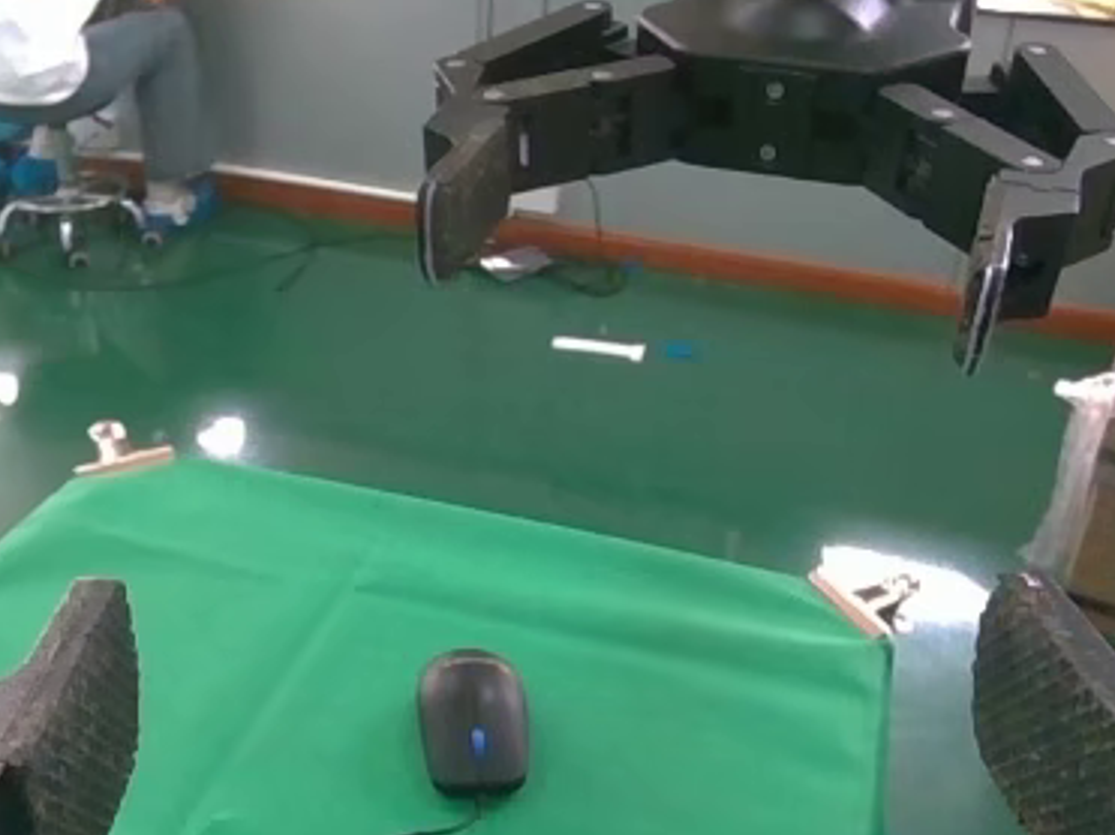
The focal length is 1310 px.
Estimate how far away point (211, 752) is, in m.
0.707
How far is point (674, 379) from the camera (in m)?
2.605
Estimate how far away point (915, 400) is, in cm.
257.1
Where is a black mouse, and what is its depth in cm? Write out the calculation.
Location: (470, 698)
Edges: (473, 650), (473, 794)
Apparent size = 794 - 650 = 144 px
Physical size: about 8.0 cm
Depth = focal length * physical size / apparent size = 1310 * 8.0 / 144 = 72.8 cm
